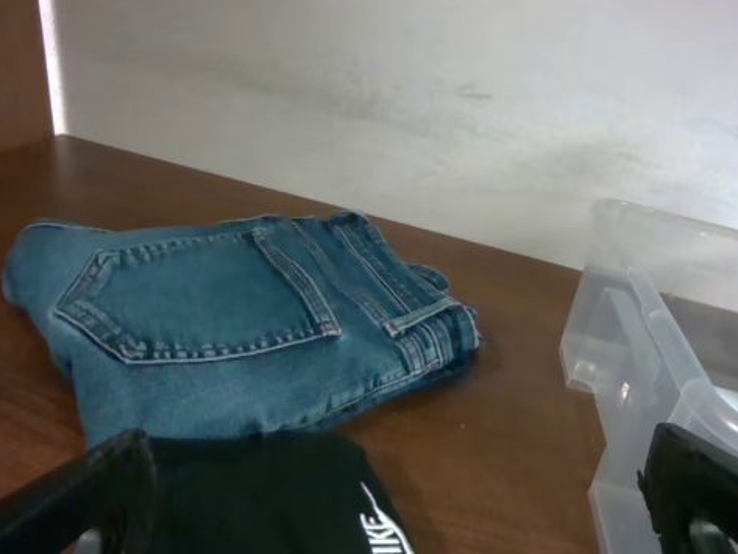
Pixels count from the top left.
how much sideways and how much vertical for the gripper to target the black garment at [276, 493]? left: 6.2 cm, down: 13.1 cm
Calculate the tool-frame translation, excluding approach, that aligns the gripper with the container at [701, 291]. right: 24.9 cm, down: 12.7 cm
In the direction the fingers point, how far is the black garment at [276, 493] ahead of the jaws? 10.2 cm
